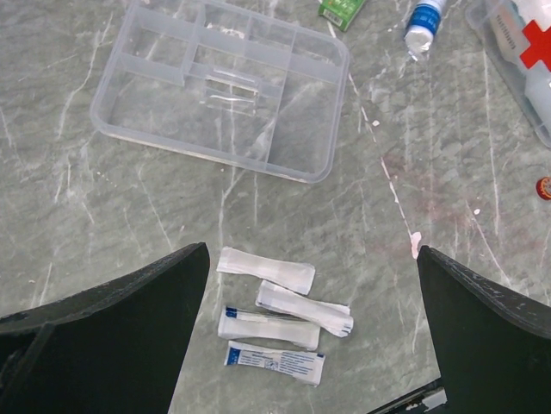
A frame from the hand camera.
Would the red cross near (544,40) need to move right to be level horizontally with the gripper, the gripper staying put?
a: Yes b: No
b

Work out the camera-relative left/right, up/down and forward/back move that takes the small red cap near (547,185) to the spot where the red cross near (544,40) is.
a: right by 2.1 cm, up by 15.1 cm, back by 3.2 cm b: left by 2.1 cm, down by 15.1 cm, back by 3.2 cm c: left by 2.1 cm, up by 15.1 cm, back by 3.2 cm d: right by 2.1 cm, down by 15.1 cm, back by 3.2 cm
c

